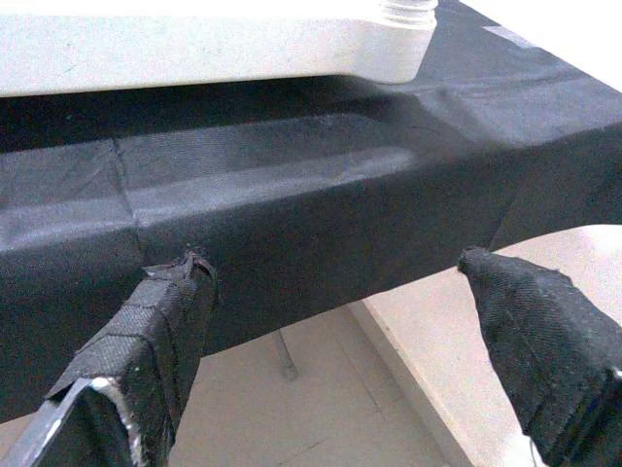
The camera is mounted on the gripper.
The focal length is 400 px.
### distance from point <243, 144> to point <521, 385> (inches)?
Roughly 6.5in in a straight line.

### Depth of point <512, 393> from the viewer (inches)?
The camera is 3.1in from point <512, 393>.

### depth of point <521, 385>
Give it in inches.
Estimated at 3.0in.

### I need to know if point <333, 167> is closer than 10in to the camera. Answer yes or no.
yes

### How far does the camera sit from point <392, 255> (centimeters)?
It's about 24.2cm away.

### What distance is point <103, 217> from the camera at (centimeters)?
Around 15.6cm.

